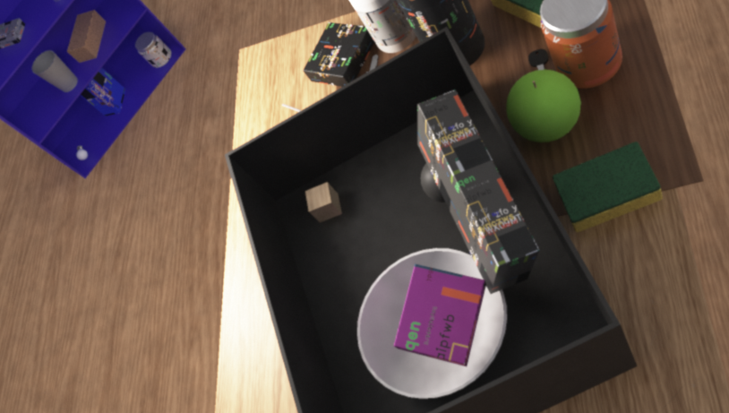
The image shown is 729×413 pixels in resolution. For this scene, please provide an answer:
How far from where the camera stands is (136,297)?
2236 mm

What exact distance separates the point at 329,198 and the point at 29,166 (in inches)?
81.37

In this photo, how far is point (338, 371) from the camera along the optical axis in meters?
0.887

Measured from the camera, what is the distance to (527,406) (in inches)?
29.72

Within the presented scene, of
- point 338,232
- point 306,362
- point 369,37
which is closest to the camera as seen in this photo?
point 306,362

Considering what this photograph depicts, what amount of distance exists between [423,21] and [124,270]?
161.3 cm

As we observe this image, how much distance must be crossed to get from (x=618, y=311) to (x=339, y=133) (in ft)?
1.275

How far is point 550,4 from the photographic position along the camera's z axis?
2.854 ft

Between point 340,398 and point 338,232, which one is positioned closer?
point 340,398

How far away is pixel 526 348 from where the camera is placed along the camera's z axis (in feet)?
2.667

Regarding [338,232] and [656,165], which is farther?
[338,232]

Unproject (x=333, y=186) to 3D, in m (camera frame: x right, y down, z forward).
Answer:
(-0.039, -0.025, 1.010)

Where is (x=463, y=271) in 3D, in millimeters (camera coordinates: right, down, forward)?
(107, 70, 856)

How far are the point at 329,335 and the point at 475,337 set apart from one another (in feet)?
0.578

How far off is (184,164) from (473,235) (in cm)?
176.2

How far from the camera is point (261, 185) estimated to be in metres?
1.006

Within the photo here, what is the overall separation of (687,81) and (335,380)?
1345 mm

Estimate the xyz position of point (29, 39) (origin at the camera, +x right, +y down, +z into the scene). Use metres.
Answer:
(-0.969, -0.481, 2.287)

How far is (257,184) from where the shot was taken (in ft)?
3.272

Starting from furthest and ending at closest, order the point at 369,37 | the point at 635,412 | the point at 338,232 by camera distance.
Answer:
the point at 369,37 > the point at 338,232 > the point at 635,412

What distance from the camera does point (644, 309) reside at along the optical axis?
788 millimetres

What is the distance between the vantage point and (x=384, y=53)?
3.560 ft
